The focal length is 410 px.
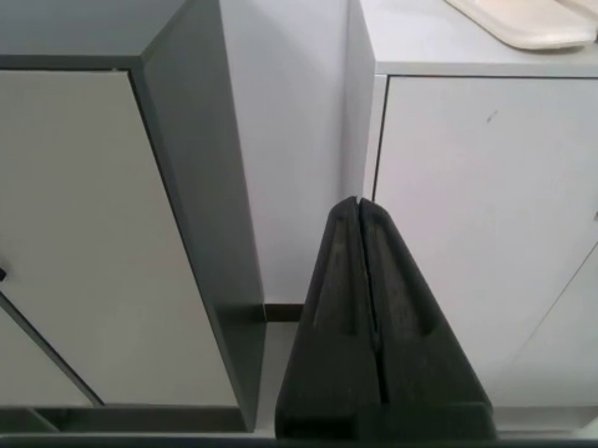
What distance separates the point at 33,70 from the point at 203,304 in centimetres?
24.8

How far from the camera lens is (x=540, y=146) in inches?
11.10

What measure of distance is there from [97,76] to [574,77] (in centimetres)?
30.1

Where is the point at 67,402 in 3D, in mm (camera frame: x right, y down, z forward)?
(-327, 254, 589)

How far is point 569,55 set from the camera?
25.0 cm

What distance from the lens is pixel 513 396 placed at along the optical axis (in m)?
0.571

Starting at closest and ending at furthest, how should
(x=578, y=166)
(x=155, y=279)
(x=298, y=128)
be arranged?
(x=578, y=166), (x=155, y=279), (x=298, y=128)

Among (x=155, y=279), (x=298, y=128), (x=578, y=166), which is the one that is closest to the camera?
(x=578, y=166)

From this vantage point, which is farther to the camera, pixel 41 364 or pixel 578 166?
pixel 41 364

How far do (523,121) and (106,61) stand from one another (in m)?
0.274

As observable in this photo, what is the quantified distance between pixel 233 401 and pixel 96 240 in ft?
1.106

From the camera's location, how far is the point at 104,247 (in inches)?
14.31

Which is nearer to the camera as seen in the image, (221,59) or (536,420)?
(221,59)

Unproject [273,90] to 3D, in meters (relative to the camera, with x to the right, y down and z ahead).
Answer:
(-0.031, -0.163, 0.501)

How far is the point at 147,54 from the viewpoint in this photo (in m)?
0.267

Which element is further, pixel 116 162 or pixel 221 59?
pixel 221 59

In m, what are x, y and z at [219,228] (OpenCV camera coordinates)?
(-0.086, 0.005, 0.451)

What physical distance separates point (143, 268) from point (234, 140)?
0.208m

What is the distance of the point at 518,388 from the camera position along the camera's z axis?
0.556 m

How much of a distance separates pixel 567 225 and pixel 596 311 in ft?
0.520

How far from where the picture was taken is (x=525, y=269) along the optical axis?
0.374 metres

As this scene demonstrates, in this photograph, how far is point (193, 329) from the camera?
451 millimetres

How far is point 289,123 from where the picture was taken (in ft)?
1.733
